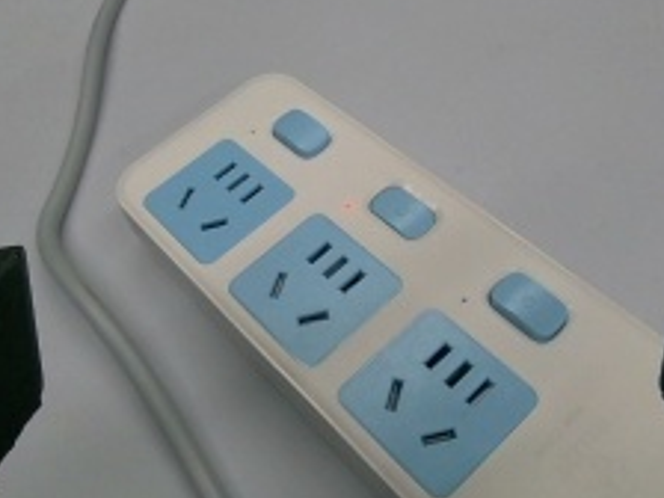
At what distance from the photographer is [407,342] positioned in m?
0.157

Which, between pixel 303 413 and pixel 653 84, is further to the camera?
pixel 653 84

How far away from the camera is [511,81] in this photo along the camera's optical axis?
240 millimetres

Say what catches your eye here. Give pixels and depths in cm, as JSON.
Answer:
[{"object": "strip", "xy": [389, 336], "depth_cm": 15.8}]

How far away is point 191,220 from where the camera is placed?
0.606 feet

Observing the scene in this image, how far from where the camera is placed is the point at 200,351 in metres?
0.193

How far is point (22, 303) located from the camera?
8.3 cm

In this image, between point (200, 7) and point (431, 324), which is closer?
point (431, 324)

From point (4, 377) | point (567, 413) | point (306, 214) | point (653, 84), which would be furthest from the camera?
point (653, 84)

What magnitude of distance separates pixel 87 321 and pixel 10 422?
0.113 m

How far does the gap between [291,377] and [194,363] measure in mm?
48

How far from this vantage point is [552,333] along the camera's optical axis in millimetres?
153

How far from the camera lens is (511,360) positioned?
15.3 cm

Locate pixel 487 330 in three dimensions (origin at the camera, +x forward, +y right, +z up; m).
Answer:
(0.157, 0.037, -0.020)

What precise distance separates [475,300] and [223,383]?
77 millimetres

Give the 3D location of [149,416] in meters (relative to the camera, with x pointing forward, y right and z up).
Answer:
(0.184, -0.053, -0.049)

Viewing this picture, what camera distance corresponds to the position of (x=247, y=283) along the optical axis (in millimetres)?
171

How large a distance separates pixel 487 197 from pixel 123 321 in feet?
0.408
